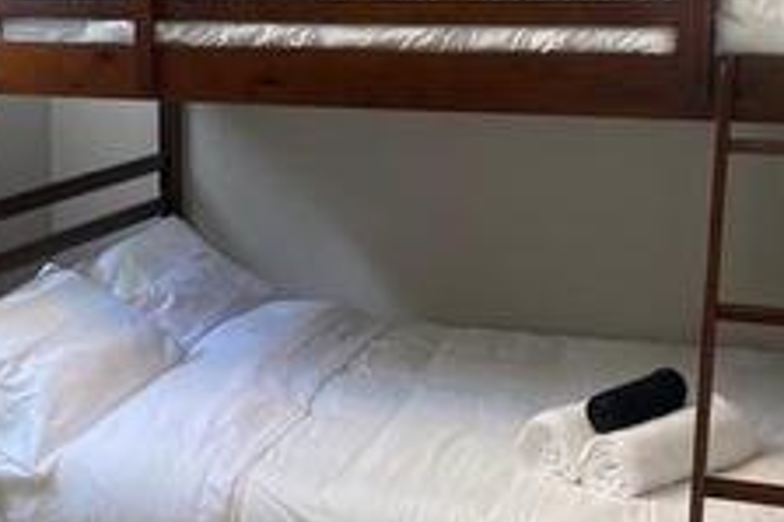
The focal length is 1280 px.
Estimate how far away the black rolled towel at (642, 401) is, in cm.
249.8
